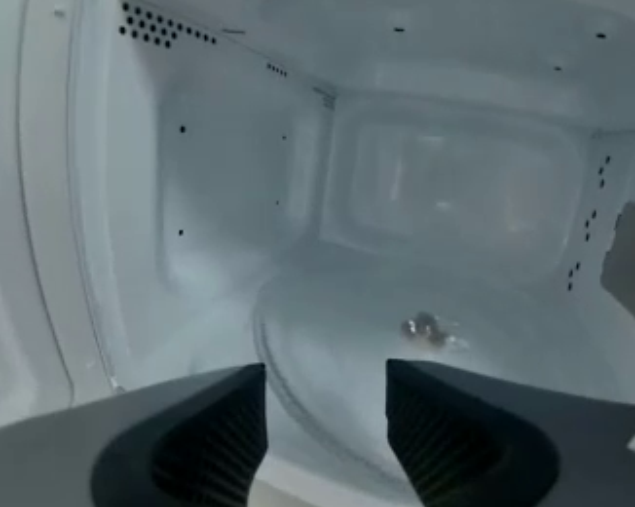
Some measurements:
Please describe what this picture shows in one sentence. The picture shows the two dark, ridged fingers of a gripper reaching into the pale, empty-looking interior of what appears to be a microwave oven, with a small translucent fitting on its floor.
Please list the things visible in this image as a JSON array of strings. ["microwave interior", "ventilation holes", "small translucent fitting on the floor", "circular track on the floor", "two black ridged gripper fingers"]
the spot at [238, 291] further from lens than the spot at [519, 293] nope
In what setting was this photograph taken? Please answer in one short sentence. It was taken at the opening of a microwave oven, looking into its pale interior.
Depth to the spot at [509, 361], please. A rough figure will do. 182 mm or so.
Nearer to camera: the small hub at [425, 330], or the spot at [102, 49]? The spot at [102, 49] is closer to the camera.
